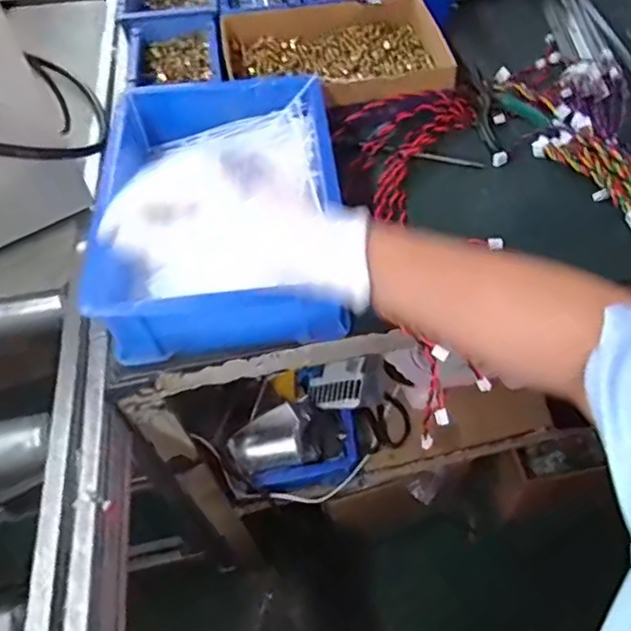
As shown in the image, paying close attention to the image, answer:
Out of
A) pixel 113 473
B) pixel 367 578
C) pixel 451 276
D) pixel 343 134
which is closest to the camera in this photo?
pixel 451 276

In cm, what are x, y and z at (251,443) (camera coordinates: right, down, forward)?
(-8.0, 16.4, 79.2)

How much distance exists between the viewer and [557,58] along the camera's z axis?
0.735 m

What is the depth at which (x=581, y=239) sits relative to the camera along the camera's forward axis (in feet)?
1.942

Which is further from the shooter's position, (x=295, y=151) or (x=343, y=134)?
(x=343, y=134)

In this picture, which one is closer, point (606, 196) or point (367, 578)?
point (606, 196)

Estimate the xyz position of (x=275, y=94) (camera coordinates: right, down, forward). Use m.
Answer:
(-0.042, -0.237, 0.617)

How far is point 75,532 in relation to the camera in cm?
45.9

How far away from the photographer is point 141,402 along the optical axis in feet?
1.766

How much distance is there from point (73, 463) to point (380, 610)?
76.5 centimetres

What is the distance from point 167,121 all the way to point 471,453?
62.0cm

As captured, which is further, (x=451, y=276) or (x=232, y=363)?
(x=232, y=363)

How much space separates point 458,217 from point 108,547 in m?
0.455

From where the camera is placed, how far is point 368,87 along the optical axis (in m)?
0.655

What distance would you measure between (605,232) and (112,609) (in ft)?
1.835

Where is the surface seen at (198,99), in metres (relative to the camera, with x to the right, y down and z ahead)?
(-0.122, -0.229, 0.619)

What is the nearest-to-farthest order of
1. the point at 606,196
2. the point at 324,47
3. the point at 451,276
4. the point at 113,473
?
the point at 451,276
the point at 113,473
the point at 606,196
the point at 324,47

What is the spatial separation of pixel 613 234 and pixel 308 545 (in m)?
0.785

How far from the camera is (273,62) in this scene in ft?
2.425

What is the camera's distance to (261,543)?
109.6 cm

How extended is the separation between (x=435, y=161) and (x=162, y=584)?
3.742 feet

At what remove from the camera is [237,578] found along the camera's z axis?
47.03 inches

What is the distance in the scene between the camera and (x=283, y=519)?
43.51 inches
